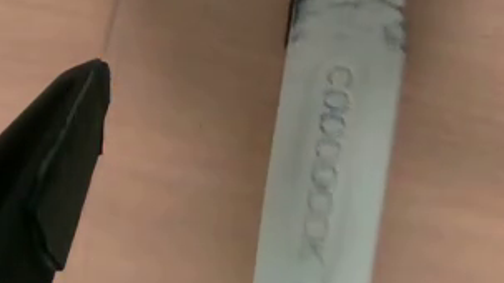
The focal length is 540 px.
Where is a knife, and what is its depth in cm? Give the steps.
Position in the image: (333, 137)
Opposite edges: (285, 71), (400, 87)
Apparent span = √((400 - 285)² + (87 - 71)²) = 116 px
Actual span ≈ 4.4 cm
Depth = focal length · actual span / apparent span = 540 · 4.4 / 116 = 20.5 cm
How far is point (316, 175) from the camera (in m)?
0.188
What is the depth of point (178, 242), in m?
0.195
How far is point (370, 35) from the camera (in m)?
0.202
